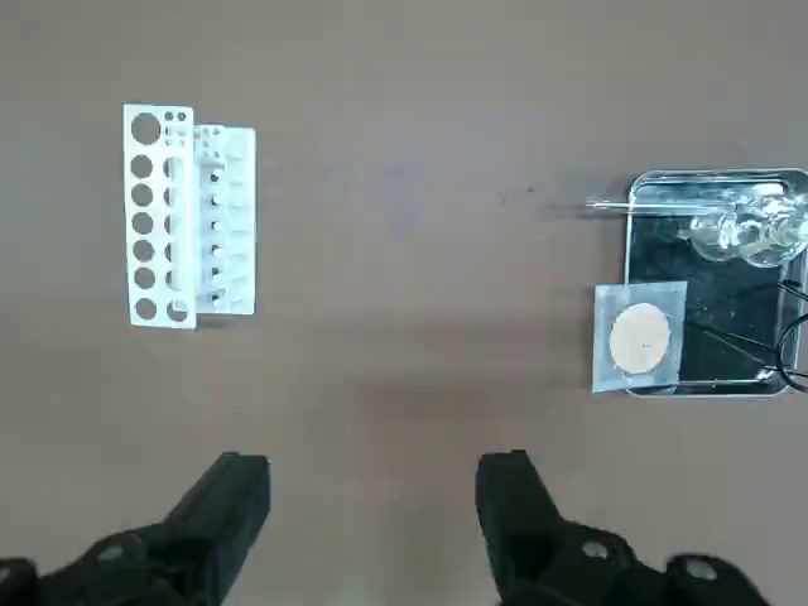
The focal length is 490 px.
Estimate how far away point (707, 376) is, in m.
0.59
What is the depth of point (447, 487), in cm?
62.8
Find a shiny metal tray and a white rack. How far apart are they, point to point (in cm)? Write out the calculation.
Shiny metal tray: at (711, 371), depth ≈ 59.0 cm
White rack: at (190, 176), depth ≈ 48.4 cm
Offset in the image plane ≈ 62.3 cm
Depth offset = 59.0 − 48.4 = 10.6 cm
Distance = √(offset in the image plane² + depth offset²) = √(62.3² + 10.6²) = 63.2 cm
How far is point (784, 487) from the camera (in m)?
0.61
